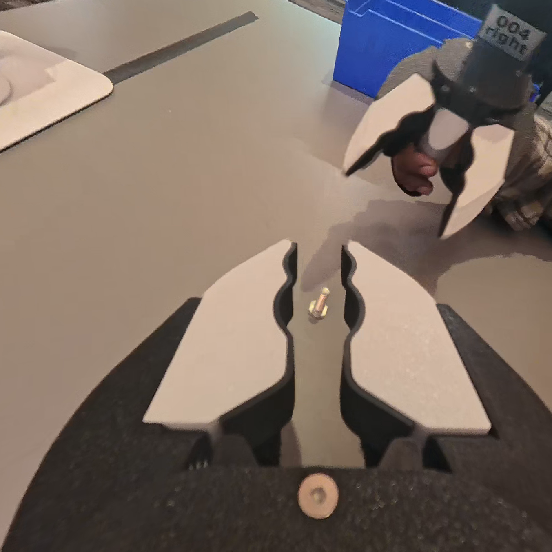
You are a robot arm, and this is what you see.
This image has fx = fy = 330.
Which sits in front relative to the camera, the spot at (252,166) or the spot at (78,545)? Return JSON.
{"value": "spot at (78,545)"}
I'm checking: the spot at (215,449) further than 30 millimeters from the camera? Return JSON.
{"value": true}
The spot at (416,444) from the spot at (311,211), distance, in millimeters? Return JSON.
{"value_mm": 287}
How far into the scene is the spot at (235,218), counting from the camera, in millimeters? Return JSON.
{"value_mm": 307}
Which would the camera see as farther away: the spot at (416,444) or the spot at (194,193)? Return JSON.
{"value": "spot at (194,193)"}
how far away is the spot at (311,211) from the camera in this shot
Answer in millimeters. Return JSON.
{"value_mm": 328}
